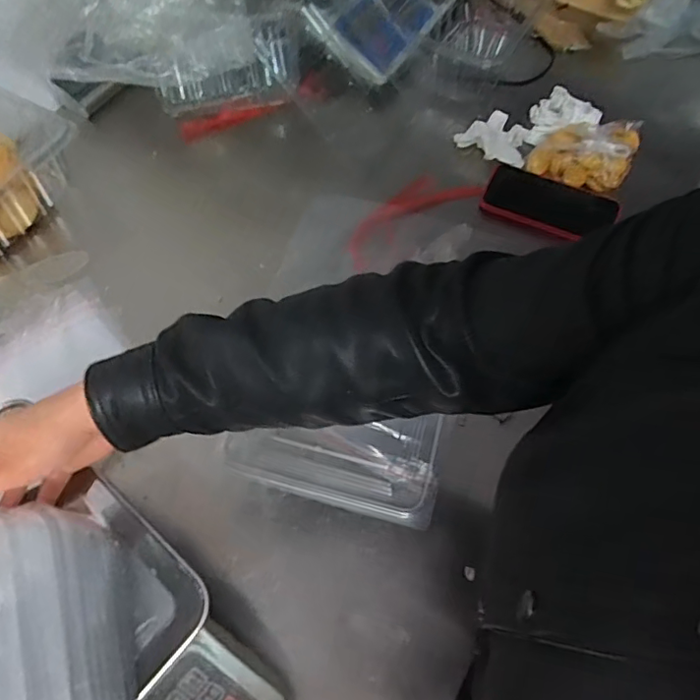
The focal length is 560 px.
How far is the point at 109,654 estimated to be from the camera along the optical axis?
0.341 metres

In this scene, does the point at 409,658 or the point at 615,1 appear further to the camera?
the point at 615,1

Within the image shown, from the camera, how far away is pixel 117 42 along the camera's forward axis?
57.7 centimetres

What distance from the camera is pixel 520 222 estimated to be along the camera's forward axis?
69.1 cm

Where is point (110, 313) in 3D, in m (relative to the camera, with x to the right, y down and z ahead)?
(-0.265, -0.041, 0.624)

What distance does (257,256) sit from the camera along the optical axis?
66.5cm

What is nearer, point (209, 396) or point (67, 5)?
point (209, 396)

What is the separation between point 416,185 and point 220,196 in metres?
0.338

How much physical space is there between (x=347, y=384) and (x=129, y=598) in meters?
0.209

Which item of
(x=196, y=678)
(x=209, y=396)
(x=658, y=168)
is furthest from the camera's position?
(x=658, y=168)

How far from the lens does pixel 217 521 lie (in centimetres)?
52.0

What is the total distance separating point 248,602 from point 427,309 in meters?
0.323

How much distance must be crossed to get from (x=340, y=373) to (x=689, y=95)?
80.9cm

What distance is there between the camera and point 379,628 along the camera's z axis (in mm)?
487

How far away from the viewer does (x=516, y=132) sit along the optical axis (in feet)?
2.393

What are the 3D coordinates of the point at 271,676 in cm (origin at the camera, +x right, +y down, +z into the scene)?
(-6.0, 24.9, 42.9)

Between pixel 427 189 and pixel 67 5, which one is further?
pixel 427 189

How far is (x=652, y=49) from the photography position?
0.850 meters

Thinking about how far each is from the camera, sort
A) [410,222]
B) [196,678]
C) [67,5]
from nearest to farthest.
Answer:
[196,678] → [67,5] → [410,222]

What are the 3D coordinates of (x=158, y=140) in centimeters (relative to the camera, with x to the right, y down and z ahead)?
(-27.7, -30.4, 81.4)

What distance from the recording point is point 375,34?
709 millimetres

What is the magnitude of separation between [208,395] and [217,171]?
615 millimetres

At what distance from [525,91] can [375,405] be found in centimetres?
66.6
